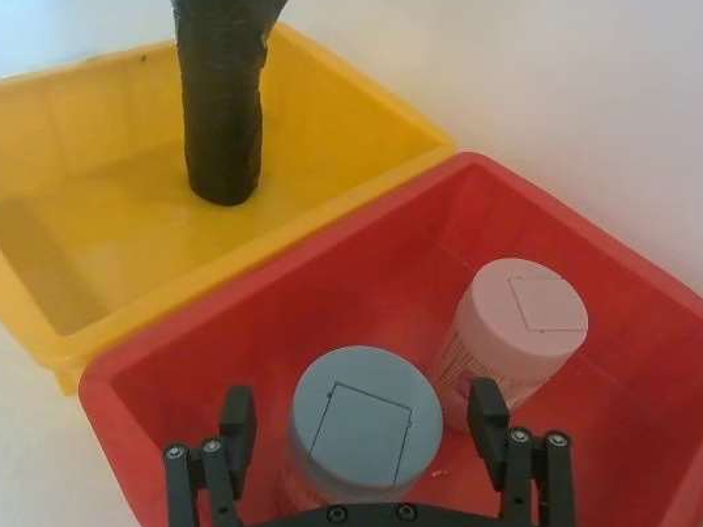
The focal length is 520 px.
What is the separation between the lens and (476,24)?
1.122 ft

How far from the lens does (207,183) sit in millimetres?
322

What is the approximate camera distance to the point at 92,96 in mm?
301

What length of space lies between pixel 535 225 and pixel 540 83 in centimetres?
10.3

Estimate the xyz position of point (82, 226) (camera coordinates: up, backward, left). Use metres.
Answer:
(0.022, -0.303, 0.161)

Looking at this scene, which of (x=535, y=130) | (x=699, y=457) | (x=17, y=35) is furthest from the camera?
(x=17, y=35)

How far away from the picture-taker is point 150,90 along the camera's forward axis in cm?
32.3

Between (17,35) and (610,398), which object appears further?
(17,35)

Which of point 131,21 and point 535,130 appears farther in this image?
point 131,21

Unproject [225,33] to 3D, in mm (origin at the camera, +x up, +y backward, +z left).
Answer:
(103, -231, 56)

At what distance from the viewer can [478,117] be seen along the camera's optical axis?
375 mm

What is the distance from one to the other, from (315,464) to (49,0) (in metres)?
0.509

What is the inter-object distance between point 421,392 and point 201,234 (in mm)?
196

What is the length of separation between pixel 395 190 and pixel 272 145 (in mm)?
145

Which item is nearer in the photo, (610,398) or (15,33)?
(610,398)

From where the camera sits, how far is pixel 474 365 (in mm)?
217

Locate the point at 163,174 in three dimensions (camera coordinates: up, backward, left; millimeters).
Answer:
(59, -341, 125)

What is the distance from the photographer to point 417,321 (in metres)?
0.303

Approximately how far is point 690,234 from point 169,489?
0.315 meters

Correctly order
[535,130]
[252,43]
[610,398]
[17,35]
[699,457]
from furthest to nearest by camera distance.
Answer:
[17,35], [535,130], [610,398], [252,43], [699,457]

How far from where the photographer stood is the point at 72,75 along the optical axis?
28.6 centimetres

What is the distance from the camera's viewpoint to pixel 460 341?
0.221 metres

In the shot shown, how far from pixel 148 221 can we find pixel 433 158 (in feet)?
0.579
